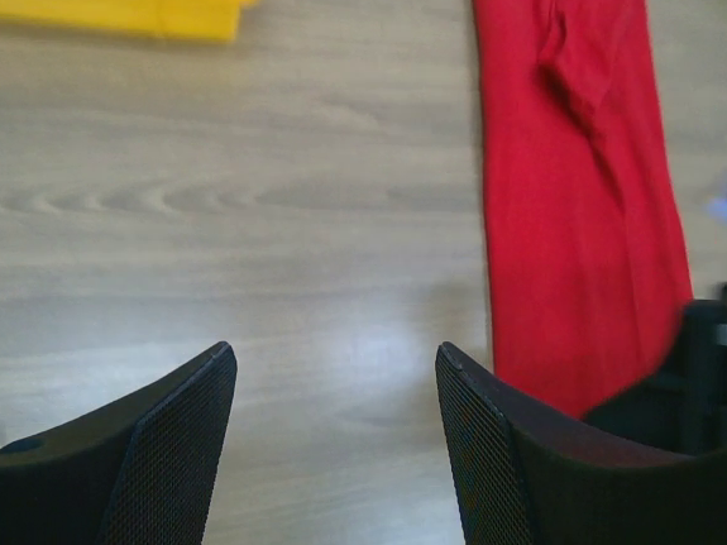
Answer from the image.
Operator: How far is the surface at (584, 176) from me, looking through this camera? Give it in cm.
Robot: approximately 42.1 cm
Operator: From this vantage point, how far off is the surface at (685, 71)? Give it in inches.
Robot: approximately 20.1 in
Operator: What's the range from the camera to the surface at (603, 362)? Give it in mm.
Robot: approximately 372 mm
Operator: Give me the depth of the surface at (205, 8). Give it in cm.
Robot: approximately 31.5 cm
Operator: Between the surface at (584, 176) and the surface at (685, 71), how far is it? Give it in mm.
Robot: approximately 209 mm
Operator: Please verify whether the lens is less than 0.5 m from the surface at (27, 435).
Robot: yes
